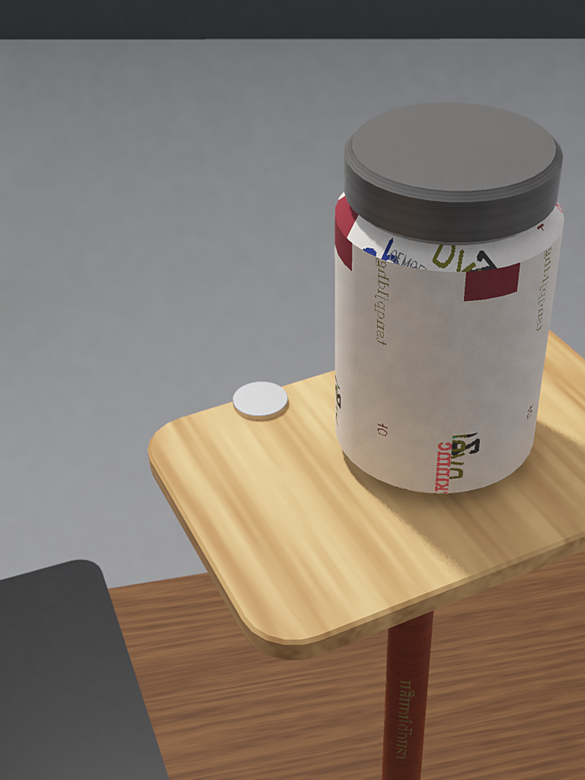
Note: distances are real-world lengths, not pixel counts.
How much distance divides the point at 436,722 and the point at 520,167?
0.345m

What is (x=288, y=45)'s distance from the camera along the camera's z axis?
3.496 metres

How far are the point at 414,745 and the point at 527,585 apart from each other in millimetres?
207

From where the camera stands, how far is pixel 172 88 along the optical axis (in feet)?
10.652

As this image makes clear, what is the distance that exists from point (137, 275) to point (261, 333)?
1.177 ft

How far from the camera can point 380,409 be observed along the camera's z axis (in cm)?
31.2

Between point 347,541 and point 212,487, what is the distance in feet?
0.152

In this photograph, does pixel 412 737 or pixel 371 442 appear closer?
pixel 371 442

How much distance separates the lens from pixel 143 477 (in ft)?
6.282

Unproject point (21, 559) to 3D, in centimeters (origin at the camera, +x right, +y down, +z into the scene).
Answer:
(-42.7, 26.7, 176.9)

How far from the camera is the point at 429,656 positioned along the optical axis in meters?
0.401

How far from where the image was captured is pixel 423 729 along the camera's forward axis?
16.76 inches

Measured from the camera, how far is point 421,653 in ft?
1.293

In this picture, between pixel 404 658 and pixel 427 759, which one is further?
pixel 427 759

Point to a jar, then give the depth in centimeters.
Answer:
(444, 292), 28.2 centimeters

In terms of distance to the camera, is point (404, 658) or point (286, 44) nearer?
point (404, 658)

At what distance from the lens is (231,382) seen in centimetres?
212.4

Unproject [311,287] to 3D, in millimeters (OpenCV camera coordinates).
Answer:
(41, -217, 2381)
